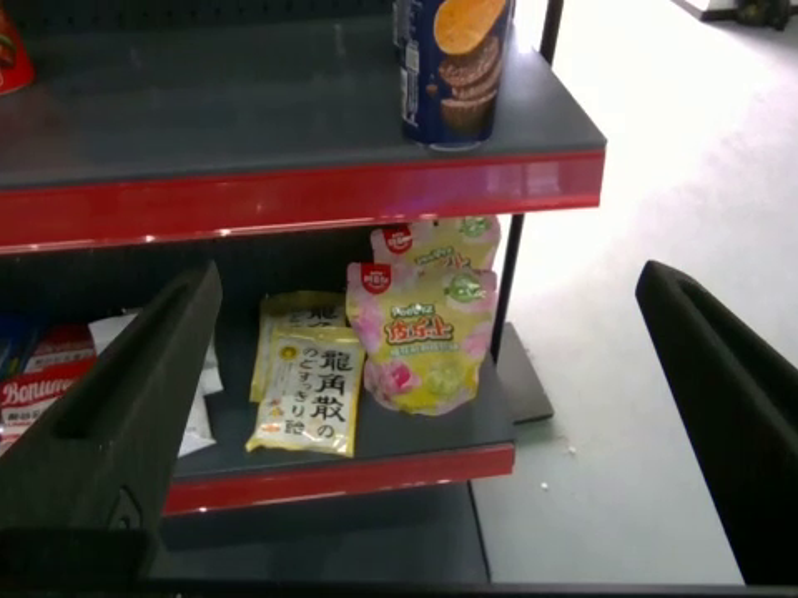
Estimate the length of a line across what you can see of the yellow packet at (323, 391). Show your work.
Actual size ≈ 12.2 cm
Endpoints: (267, 385), (358, 396)
Apparent size = sqrt((358 - 267)^2 + (396 - 385)^2) = 92 px
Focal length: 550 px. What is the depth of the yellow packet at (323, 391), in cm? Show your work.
Depth = focal length * actual size / apparent size = 550 * 12.2 / 92 = 72.9 cm
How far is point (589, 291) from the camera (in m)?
1.701
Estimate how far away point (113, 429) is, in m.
0.079
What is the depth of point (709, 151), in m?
2.252
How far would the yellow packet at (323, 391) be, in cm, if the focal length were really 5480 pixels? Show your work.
Depth = focal length * actual size / apparent size = 5480 * 12.2 / 92 = 726.7 cm
